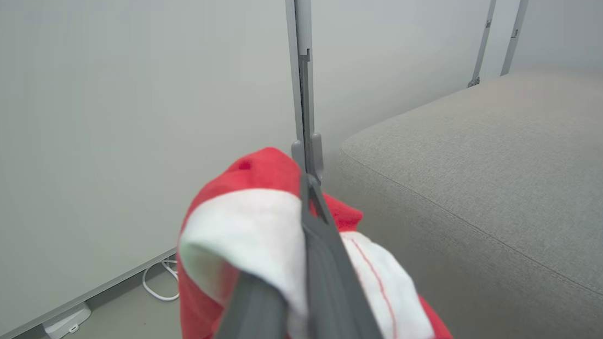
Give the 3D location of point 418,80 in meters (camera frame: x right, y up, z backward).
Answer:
(0.486, 0.372, -1.094)

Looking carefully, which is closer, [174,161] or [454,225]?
[454,225]

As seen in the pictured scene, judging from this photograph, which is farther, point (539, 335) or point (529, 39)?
point (529, 39)

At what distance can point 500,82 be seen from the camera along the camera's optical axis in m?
0.80

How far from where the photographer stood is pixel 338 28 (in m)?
0.75

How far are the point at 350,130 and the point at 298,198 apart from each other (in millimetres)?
920

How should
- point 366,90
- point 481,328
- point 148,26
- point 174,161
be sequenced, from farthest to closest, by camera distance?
point 366,90 > point 174,161 > point 148,26 > point 481,328

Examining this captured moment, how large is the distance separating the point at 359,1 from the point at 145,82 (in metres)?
0.61

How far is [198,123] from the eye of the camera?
0.63 m

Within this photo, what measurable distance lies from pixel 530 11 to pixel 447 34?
0.40 m

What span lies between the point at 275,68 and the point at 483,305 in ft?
2.12

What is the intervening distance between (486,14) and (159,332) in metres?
1.71

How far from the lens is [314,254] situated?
0.07 m

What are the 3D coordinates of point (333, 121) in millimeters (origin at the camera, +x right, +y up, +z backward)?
(108, 164, -901)

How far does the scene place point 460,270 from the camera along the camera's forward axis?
1.224ft

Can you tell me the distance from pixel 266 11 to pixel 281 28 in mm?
56

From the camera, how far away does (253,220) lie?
0.07 meters

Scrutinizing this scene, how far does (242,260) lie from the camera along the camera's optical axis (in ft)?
0.21

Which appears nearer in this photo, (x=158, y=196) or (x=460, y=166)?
(x=460, y=166)

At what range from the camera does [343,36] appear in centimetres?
77.8

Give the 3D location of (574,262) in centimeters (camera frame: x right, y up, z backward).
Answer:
(31.5, -10.7, -29.2)

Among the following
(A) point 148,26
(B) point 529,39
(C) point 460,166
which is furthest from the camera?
(B) point 529,39

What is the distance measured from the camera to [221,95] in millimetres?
636
